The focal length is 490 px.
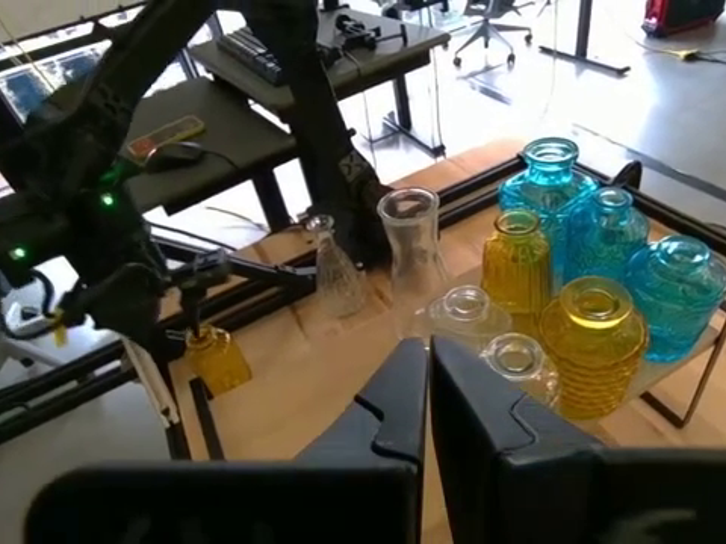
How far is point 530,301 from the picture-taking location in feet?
1.32

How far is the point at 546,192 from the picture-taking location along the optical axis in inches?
16.69

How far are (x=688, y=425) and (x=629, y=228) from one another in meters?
0.25

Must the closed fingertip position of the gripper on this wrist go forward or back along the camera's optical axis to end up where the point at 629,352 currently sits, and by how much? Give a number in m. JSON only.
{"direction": "forward", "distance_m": 0.208}

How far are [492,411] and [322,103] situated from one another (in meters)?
0.59

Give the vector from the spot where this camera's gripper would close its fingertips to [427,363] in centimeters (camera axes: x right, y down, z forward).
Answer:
(-0.2, -0.2, -1.9)

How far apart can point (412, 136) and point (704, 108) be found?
1.55 m

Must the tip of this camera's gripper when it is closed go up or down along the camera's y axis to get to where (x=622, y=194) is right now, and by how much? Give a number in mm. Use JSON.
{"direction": "up", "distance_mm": 83}

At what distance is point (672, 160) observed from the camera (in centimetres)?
222.2

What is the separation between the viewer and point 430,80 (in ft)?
10.77

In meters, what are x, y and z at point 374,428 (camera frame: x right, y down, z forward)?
(0.002, 0.021, 0.065)

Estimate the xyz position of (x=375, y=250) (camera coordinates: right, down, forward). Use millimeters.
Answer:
(21, -34, 767)

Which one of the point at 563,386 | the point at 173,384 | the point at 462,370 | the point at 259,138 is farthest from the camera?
the point at 259,138

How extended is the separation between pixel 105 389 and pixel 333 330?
31.9 centimetres

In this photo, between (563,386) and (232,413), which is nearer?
(563,386)

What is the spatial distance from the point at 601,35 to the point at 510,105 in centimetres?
113.3

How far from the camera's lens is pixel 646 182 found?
2.14 m

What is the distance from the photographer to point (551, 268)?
15.83 inches

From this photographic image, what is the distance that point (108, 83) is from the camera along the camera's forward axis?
437 millimetres

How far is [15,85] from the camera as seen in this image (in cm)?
268.9

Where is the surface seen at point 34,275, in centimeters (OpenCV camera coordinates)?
(-30.0, 0.4, 45.4)

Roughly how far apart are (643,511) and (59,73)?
3382mm

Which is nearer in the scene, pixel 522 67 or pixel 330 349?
pixel 330 349

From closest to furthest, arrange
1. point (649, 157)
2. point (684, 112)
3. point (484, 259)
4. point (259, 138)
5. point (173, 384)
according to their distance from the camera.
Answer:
point (484, 259)
point (173, 384)
point (259, 138)
point (649, 157)
point (684, 112)

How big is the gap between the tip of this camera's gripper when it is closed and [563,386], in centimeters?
27.4

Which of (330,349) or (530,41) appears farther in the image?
(530,41)

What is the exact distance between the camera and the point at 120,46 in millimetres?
439
